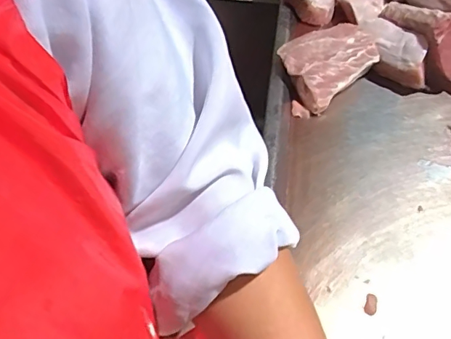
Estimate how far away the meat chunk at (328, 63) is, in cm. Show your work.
Opposite edges: (292, 83), (375, 41)
Actual size ≈ 17.2 cm
Size in the image = √((375 - 292)² + (83 - 41)²) = 93 px
Focal length ≈ 470 px
Depth = focal length · actual size / size in the image = 470 · 17.2 / 93 = 86.9 cm
